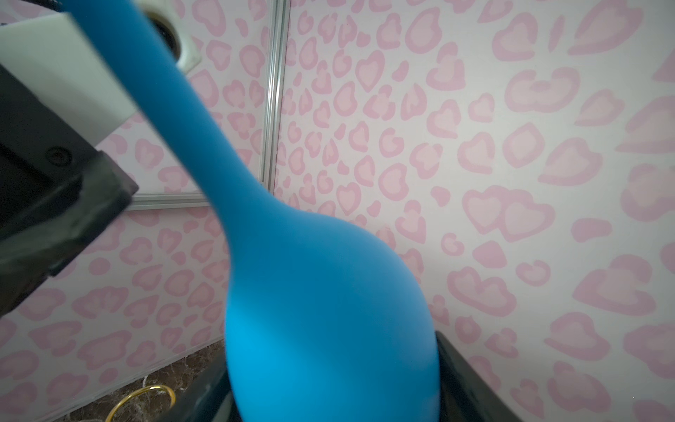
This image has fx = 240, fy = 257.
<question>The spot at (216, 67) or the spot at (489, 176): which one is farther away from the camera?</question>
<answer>The spot at (216, 67)</answer>
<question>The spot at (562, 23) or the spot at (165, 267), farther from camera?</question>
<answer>The spot at (165, 267)</answer>
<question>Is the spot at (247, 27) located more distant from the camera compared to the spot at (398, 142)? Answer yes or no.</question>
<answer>Yes</answer>
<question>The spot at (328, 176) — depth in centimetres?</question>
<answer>60.2 centimeters</answer>
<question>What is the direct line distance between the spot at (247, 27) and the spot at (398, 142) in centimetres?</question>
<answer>49.1 centimeters</answer>
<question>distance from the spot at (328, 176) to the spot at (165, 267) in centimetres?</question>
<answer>46.7 centimeters</answer>
